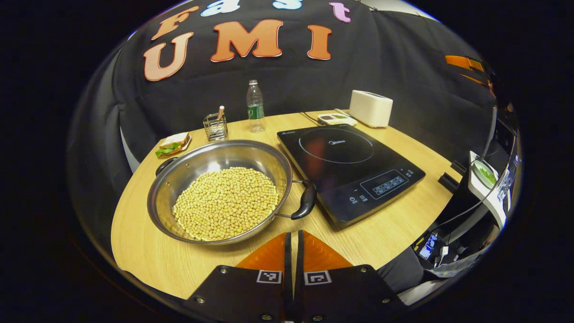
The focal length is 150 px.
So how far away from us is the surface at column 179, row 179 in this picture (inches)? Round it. 10 inches
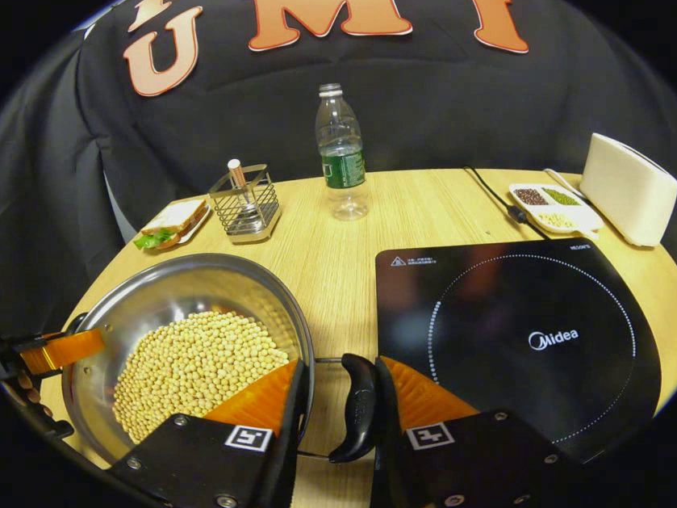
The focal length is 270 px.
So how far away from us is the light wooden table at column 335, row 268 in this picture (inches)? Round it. 13 inches
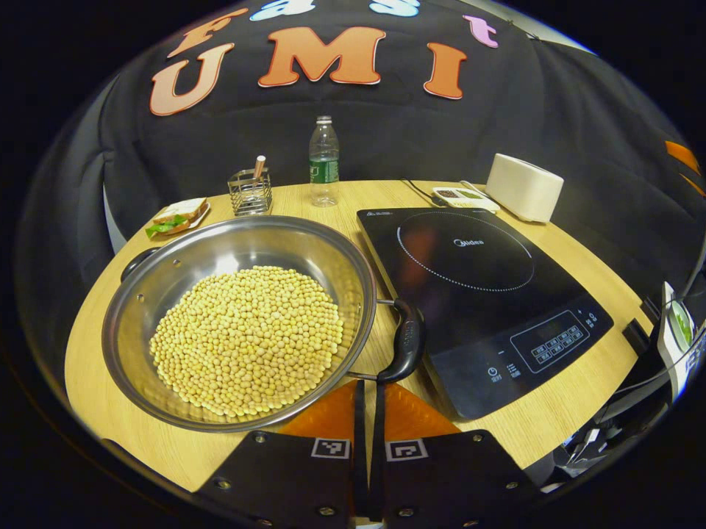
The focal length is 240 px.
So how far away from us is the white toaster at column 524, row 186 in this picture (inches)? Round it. 17 inches
